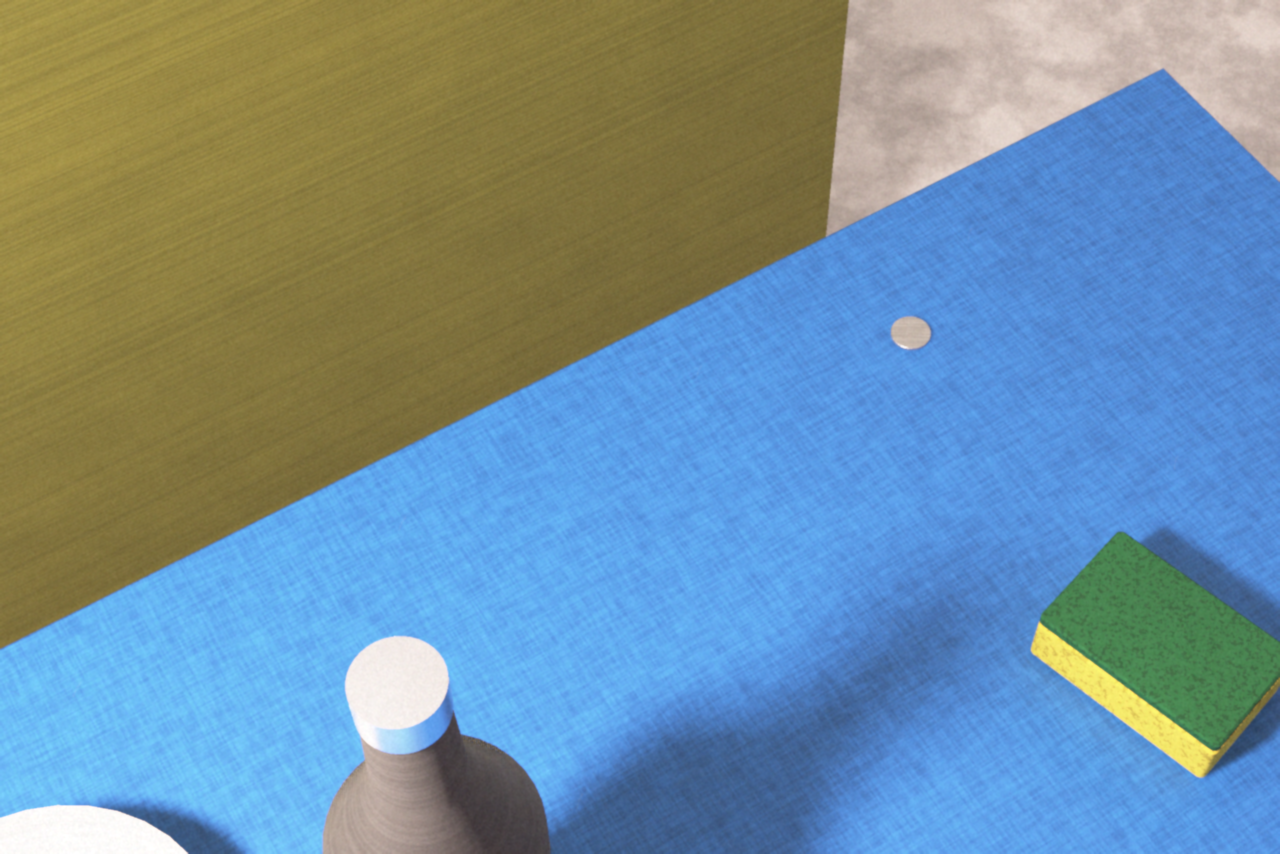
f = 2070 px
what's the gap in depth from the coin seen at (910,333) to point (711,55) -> 37.5cm
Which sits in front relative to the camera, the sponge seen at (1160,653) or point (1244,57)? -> the sponge seen at (1160,653)
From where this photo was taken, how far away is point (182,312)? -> 131.4cm
